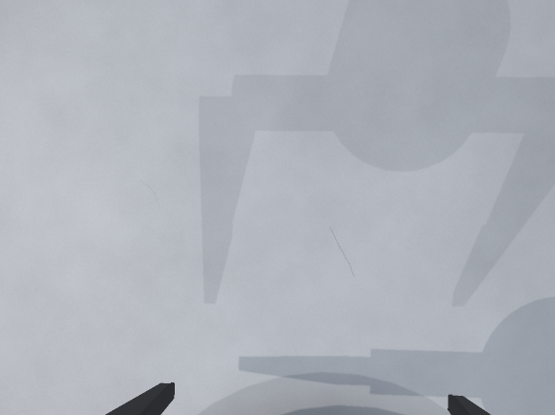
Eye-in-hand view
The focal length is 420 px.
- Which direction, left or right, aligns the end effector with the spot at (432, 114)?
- right
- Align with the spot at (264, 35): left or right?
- left
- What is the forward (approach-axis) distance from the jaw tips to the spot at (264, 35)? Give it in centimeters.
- 3.3 centimeters
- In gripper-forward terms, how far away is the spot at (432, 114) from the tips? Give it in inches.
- 1.4 inches
